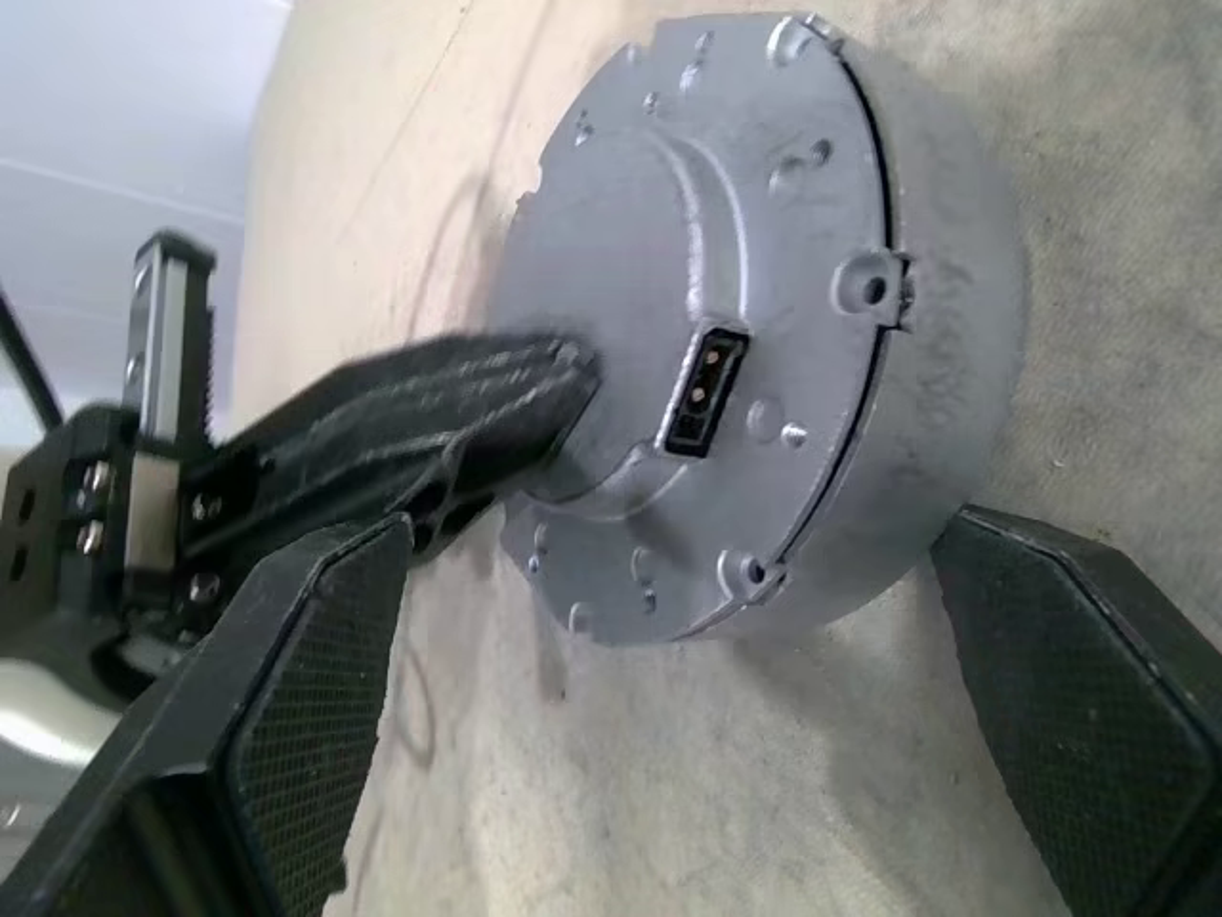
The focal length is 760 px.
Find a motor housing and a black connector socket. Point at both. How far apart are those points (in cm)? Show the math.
Motor housing: pixel (936, 402), depth ≈ 8.3 cm
Black connector socket: pixel (701, 388), depth ≈ 9.4 cm
Offset in the image plane ≈ 2.5 cm
Depth offset = 9.4 − 8.3 = 1.1 cm
Distance = √(offset in the image plane² + depth offset²) = √(2.5² + 1.1²) = 2.7 cm
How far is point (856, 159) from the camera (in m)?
0.082
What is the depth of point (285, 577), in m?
0.074
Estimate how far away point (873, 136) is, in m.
0.081
